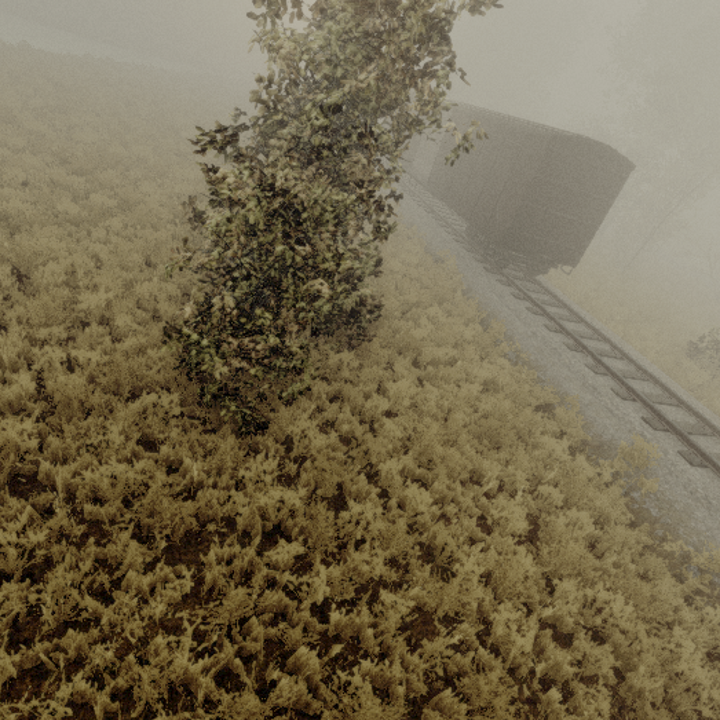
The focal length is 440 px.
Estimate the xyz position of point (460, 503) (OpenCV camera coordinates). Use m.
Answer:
(1.58, 2.23, 6.87)

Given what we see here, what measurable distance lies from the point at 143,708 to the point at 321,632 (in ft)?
5.67

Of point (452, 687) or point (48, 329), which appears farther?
point (48, 329)

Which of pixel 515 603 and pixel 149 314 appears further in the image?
pixel 149 314

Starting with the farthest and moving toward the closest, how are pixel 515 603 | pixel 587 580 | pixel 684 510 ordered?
1. pixel 684 510
2. pixel 587 580
3. pixel 515 603

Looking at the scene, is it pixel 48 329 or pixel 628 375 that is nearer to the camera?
pixel 48 329

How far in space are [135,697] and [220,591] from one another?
1.12 m

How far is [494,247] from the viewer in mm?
16040

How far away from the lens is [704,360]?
16241 millimetres

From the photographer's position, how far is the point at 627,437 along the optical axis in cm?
926

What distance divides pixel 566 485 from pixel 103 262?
9.75 metres

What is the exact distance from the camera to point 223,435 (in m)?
6.47

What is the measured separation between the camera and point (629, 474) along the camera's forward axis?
8282mm

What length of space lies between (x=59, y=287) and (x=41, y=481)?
4548 millimetres

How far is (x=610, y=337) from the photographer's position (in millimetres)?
14547

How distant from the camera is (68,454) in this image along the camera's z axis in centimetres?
565

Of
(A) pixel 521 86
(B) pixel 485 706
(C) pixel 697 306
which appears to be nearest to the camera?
(B) pixel 485 706

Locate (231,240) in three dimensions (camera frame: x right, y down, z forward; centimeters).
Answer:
(-136, -128, 470)

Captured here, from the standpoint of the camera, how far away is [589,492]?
761 centimetres

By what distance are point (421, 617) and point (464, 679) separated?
0.84 m

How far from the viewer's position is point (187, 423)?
6.45 meters
